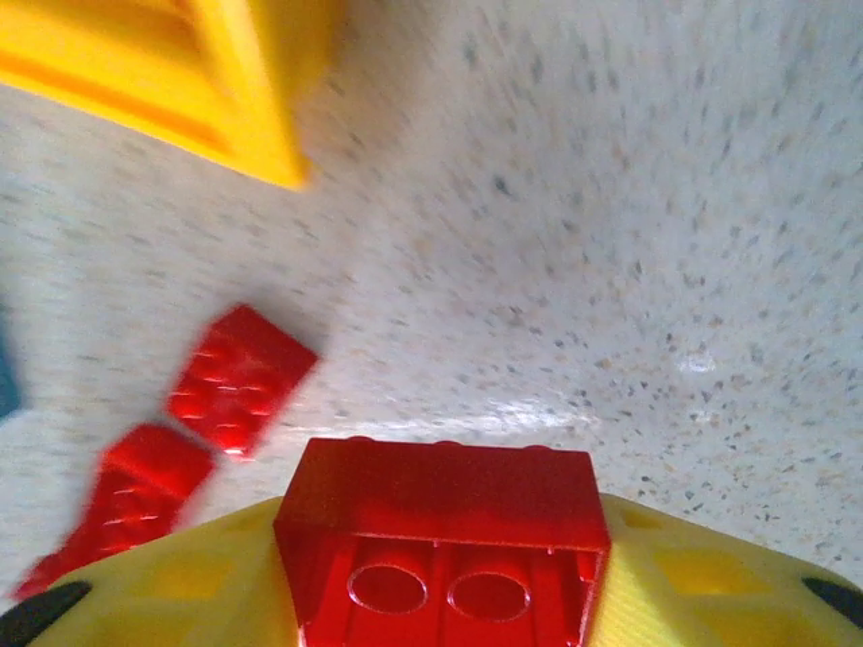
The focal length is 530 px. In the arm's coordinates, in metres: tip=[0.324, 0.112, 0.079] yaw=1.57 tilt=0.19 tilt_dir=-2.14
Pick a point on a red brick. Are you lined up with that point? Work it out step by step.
Red brick: at (438, 519)
Going straight down, the gripper lands at: (441, 524)
Gap right in the picture ≈ 0.002 m
Gap up in the picture ≈ 0.013 m
Picture right, in the arm's axes = (cos(yaw), sin(yaw)) = (cos(1.57), sin(1.57)) = (0.001, 1.000)
Picture up, in the arm's axes = (-sin(yaw), cos(yaw)) = (-1.000, 0.001)
Move = gap right · picture right + gap up · picture up = 0.002 · (0.001, 1.000) + 0.013 · (-1.000, 0.001) = (-0.013, 0.002) m
Target = tip + move = (0.324, 0.112) + (-0.013, 0.002) = (0.311, 0.114) m
Length of the move = √((-0.013)² + 0.002²) = 0.013 m
Lined up (within 0.02 m)? 0.013 < 0.02, so yes
